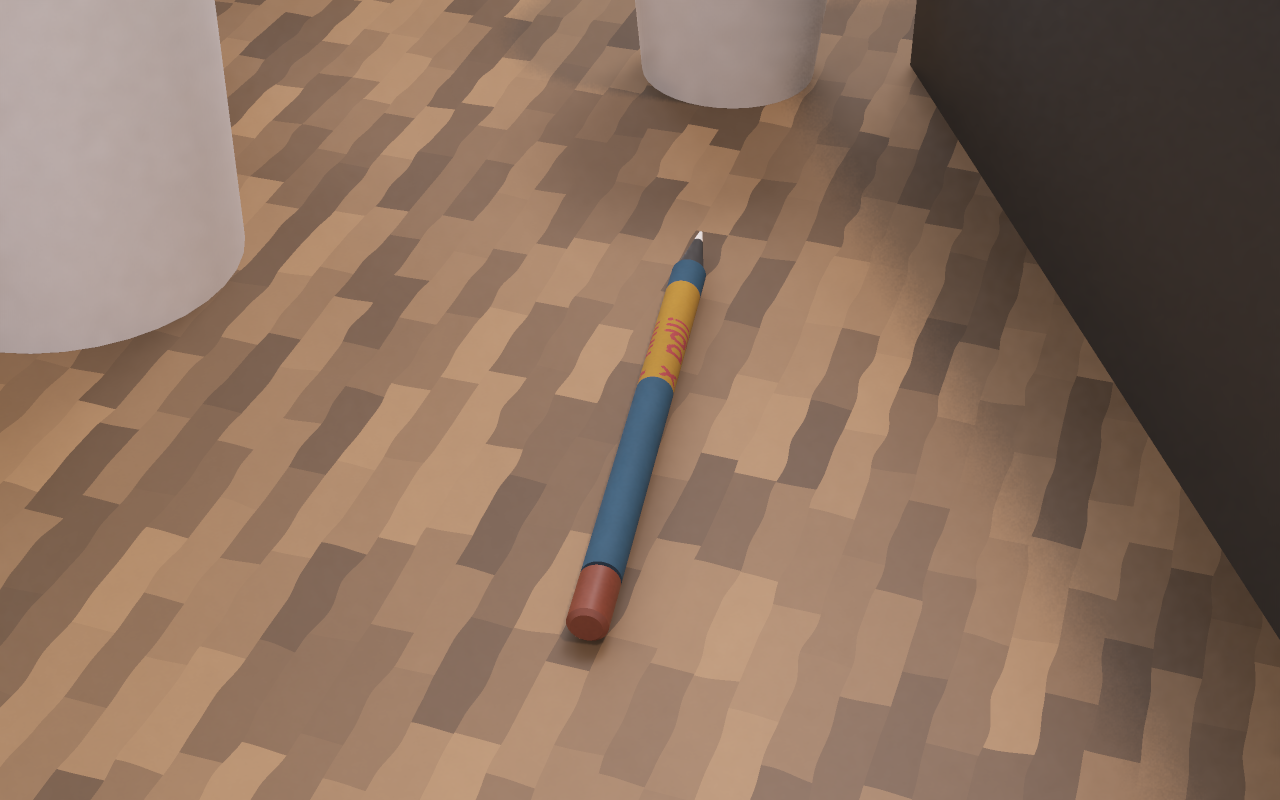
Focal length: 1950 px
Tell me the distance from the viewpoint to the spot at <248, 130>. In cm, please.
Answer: 53.3 centimeters
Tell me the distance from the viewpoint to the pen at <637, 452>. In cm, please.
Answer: 40.6 centimeters
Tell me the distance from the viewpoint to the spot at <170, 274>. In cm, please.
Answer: 45.1 centimeters
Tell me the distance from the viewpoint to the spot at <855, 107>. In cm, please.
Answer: 54.8 centimeters
